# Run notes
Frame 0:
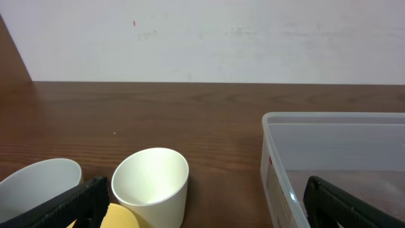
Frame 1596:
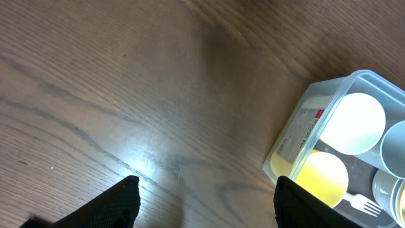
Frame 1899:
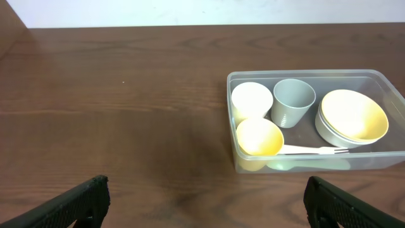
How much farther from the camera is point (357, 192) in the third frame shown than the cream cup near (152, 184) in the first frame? 11.3cm
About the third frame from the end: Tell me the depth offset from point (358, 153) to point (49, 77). ~31.7cm
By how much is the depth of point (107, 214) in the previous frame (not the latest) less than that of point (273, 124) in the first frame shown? 20.9cm
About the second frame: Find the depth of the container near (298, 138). ~26.6cm
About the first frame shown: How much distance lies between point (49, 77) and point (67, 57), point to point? ~9.7cm
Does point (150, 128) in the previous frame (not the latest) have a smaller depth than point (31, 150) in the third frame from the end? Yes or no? yes
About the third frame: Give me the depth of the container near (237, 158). ~32.6cm
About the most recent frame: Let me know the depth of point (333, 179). ~38.0cm
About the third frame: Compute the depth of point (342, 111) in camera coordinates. ~41.4cm
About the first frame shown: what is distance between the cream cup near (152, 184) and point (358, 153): ~29.8cm
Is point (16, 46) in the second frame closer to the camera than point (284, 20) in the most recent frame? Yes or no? yes
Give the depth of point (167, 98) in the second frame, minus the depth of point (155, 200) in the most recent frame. -5.1cm
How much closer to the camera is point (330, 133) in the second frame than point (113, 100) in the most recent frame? 24.2cm
